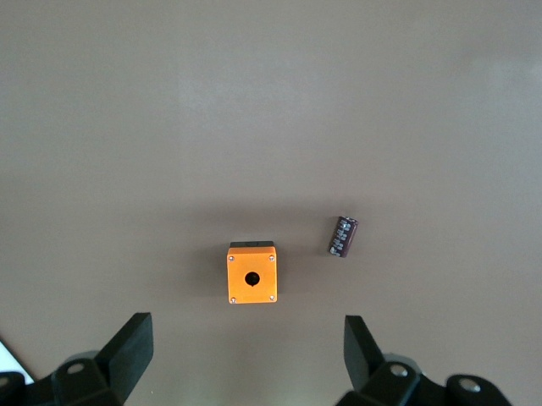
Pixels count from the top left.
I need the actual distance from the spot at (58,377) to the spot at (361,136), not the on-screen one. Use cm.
Approximately 48.6 centimeters.
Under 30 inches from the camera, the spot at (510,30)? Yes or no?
Yes.
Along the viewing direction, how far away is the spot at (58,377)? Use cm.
Approximately 10.2 centimeters.
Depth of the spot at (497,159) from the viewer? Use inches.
Approximately 20.9 inches.
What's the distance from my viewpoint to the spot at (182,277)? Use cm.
Approximately 54.1 centimeters.
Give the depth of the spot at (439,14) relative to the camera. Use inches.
Approximately 19.1 inches.
